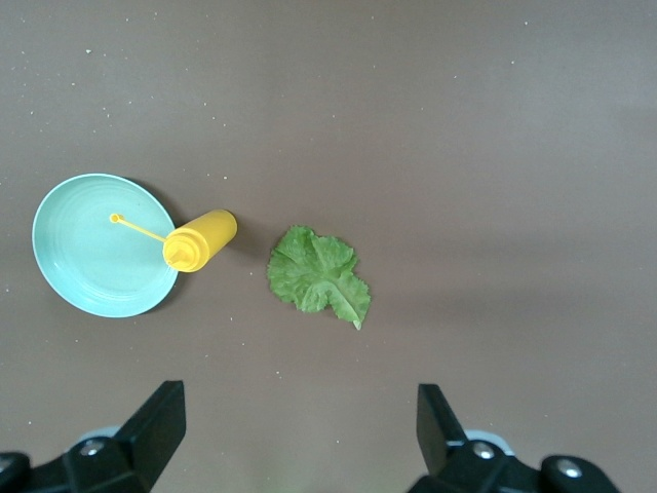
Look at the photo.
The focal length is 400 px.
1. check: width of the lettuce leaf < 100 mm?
No.
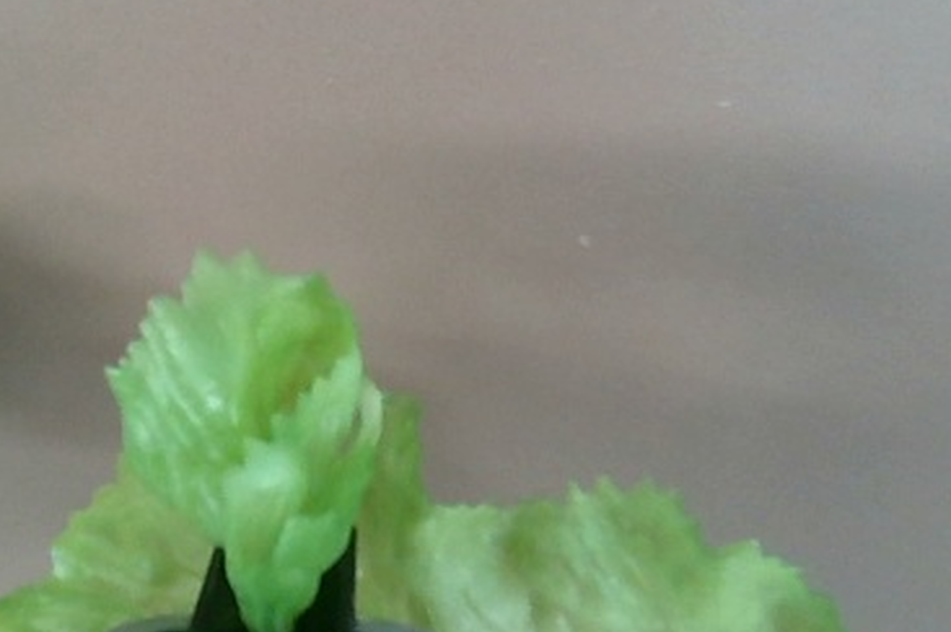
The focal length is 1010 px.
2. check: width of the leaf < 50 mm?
Yes.
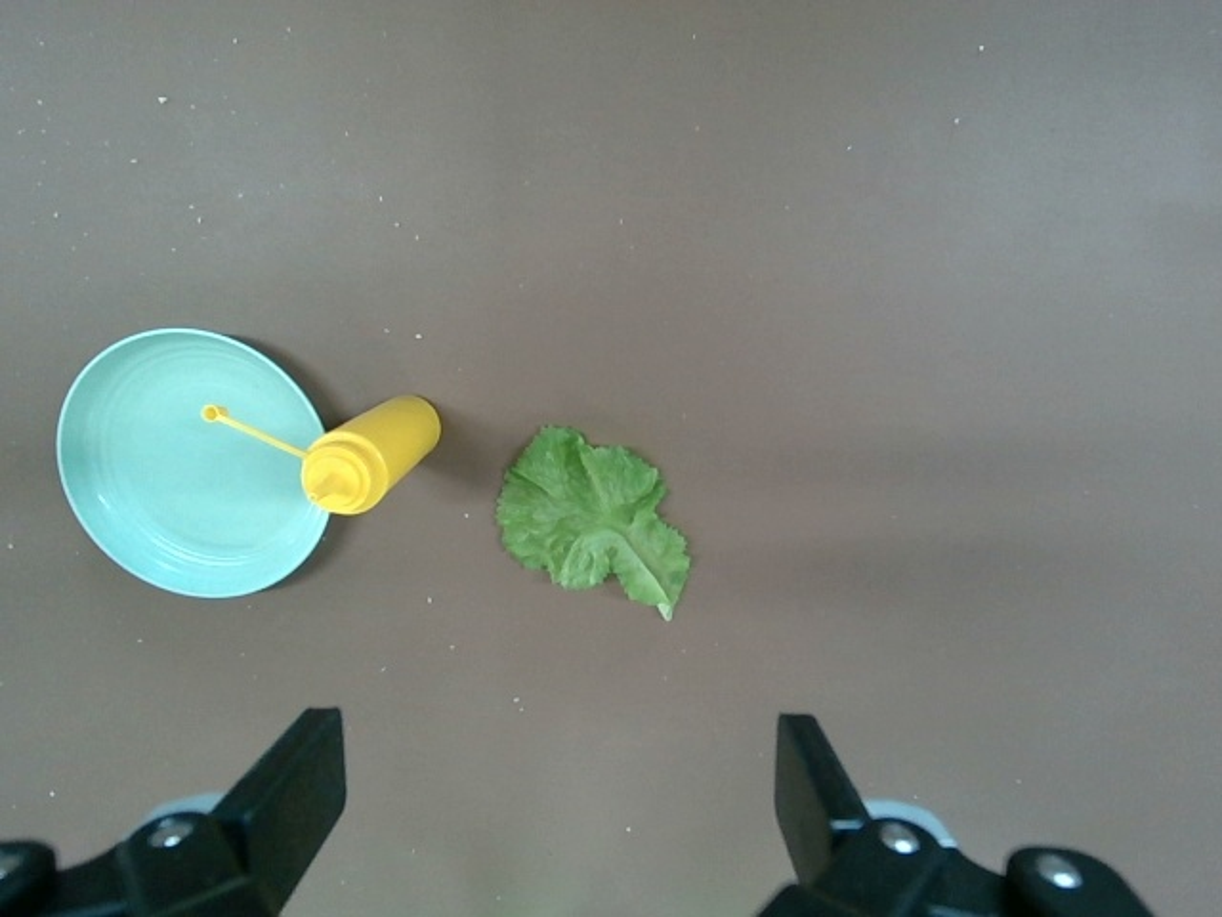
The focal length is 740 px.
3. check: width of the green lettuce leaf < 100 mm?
No.
